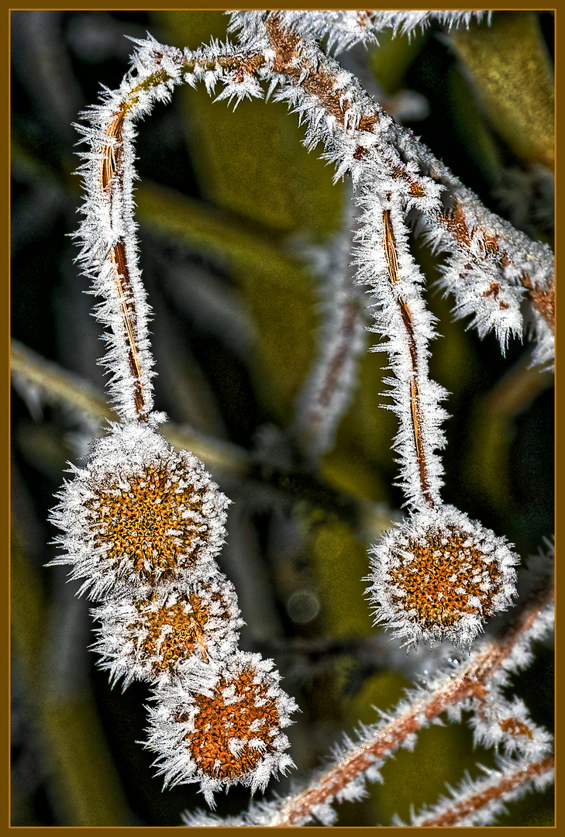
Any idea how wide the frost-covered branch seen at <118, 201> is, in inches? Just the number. 0.3
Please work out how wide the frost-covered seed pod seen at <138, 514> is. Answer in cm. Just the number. 3.0
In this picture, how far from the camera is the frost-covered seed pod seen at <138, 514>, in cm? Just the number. 12.6
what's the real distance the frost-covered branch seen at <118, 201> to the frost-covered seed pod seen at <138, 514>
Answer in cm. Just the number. 5.6
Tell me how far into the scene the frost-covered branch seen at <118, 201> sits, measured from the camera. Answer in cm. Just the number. 13.5
